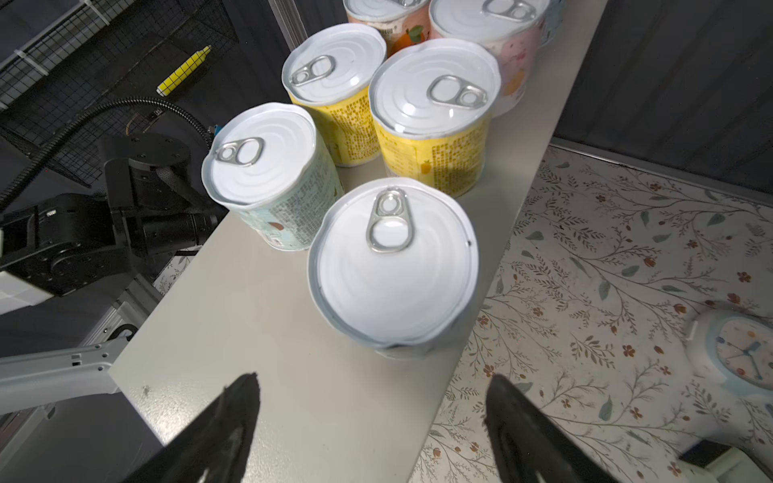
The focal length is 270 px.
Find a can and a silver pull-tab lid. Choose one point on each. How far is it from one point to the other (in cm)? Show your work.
Can: pixel (269, 173), depth ≈ 15.9 cm
Silver pull-tab lid: pixel (390, 227), depth ≈ 13.1 cm
Difference across the image ≈ 7.5 cm
Depth difference = 15.9 − 13.1 = 2.8 cm
Distance = √(difference across the image² + depth difference²) = √(7.5² + 2.8²) = 8.0 cm
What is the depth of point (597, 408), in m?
0.397
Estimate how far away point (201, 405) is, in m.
0.171
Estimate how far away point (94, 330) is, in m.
0.656
